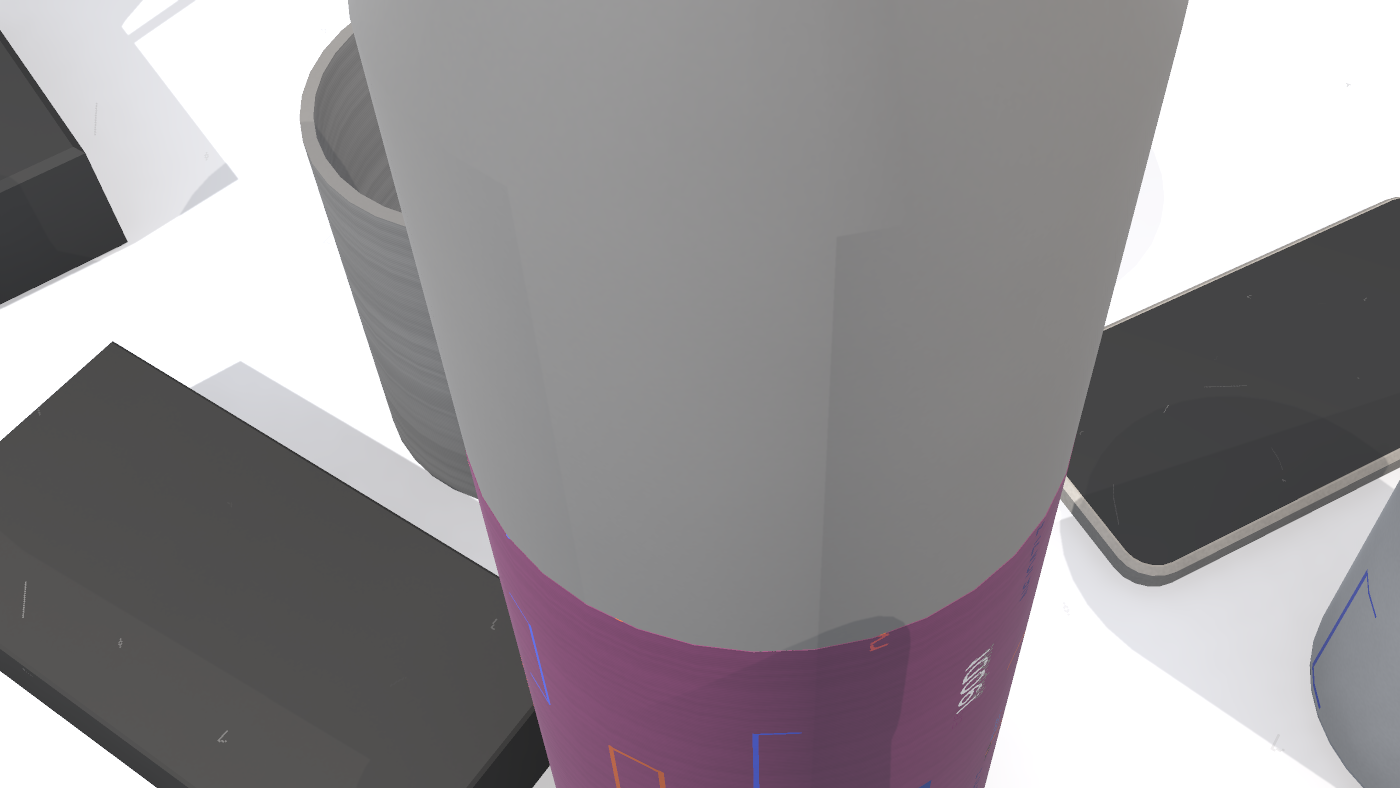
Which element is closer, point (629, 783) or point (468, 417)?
point (468, 417)

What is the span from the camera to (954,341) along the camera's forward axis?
0.16 metres

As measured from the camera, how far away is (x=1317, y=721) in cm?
36.1

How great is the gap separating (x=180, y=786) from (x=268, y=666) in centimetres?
3.0

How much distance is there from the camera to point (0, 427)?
1.393ft

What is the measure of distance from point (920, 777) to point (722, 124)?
5.68 inches

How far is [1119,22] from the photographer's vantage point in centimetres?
14.7

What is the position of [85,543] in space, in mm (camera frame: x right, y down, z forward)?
(-140, 34, 366)

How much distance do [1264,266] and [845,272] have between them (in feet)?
1.04

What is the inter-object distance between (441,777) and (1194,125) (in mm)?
294

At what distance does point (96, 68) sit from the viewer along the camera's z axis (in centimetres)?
50.9

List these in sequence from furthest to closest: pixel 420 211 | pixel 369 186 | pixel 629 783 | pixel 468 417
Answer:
pixel 369 186
pixel 629 783
pixel 468 417
pixel 420 211

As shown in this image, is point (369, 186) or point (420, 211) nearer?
point (420, 211)

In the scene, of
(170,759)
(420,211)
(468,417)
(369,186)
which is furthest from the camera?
(369,186)

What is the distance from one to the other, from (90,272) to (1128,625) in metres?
0.30

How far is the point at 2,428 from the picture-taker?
0.42 meters

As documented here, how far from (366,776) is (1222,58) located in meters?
0.34

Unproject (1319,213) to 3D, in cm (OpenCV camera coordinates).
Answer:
(17.5, -5.1, 45.3)

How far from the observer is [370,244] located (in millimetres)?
337

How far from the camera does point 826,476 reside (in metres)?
0.17

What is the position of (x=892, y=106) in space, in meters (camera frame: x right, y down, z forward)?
(0.017, -0.025, 0.138)

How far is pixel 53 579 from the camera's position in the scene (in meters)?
0.36

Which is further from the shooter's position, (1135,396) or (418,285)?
(1135,396)
